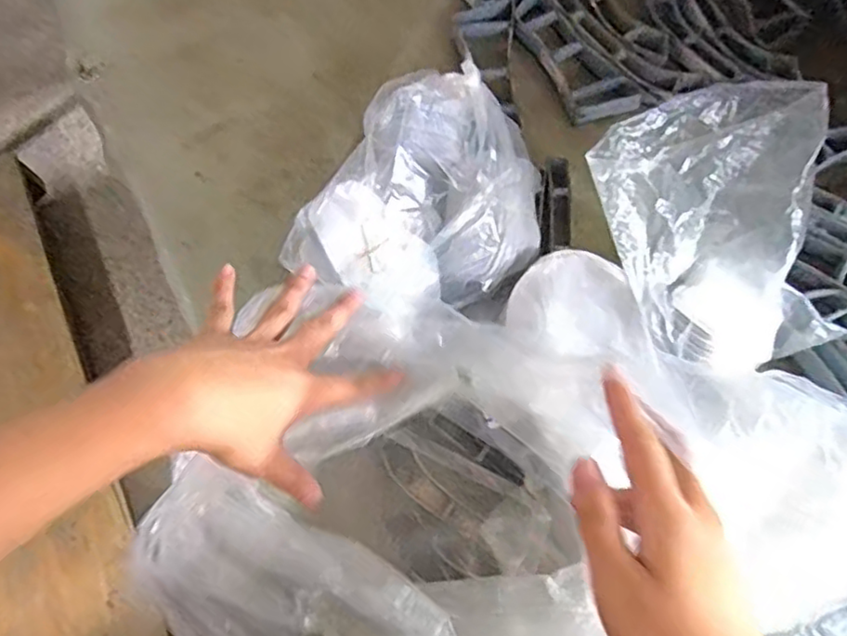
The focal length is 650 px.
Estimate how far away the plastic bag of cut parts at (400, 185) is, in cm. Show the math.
Edge pixels: (285, 240), (541, 238)
Physical size ≈ 23.3 cm
Apparent size = √((541 − 285)² + (240 − 238)²) = 256 px
Distance = focal length × physical size ÷ apparent size = 650 × 23.3 ÷ 256 = 59.2 cm
